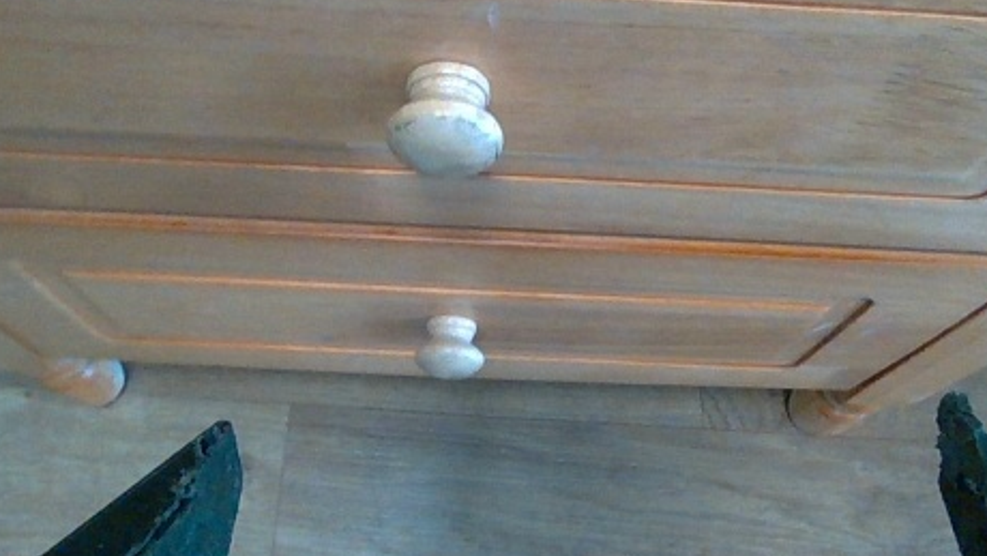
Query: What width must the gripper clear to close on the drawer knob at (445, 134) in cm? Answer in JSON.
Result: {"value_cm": 2.1}
